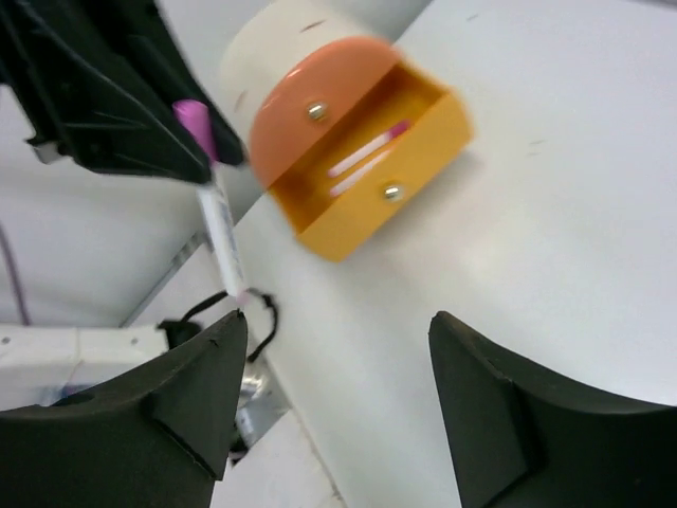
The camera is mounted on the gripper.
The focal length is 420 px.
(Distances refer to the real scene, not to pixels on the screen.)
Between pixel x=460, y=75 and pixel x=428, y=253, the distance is 287 mm.
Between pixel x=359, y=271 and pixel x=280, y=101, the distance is 263 mm.
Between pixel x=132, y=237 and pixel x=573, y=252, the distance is 754 mm.
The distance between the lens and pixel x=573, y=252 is 454 mm.
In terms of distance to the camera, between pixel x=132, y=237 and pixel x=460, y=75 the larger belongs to pixel x=132, y=237.
